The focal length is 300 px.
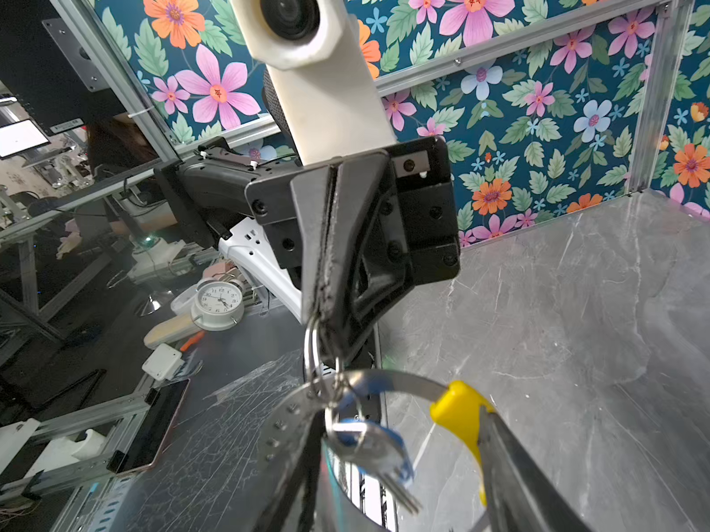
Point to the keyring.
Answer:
(368, 450)

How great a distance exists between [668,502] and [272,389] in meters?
0.599

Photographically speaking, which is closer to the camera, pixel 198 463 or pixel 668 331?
pixel 668 331

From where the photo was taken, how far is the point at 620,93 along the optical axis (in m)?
0.580

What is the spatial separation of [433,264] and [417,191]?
0.037 m

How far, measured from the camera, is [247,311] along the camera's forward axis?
84.4 cm

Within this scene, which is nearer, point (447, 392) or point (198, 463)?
point (447, 392)

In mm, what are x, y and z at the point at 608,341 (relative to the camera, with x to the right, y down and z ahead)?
(410, 115, 432)

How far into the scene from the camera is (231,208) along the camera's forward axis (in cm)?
37.5

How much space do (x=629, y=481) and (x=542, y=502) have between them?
433 mm

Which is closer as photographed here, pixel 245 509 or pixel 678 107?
pixel 245 509

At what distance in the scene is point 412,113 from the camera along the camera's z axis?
625 mm

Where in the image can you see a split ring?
(313,342)

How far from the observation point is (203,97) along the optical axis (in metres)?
0.614

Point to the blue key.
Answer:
(405,463)

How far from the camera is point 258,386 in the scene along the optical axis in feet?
2.094

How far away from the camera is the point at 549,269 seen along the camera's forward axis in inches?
22.74

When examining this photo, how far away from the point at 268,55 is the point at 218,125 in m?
0.610

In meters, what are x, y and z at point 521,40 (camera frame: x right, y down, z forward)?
(0.319, -0.408, 0.521)

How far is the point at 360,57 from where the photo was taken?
128 millimetres
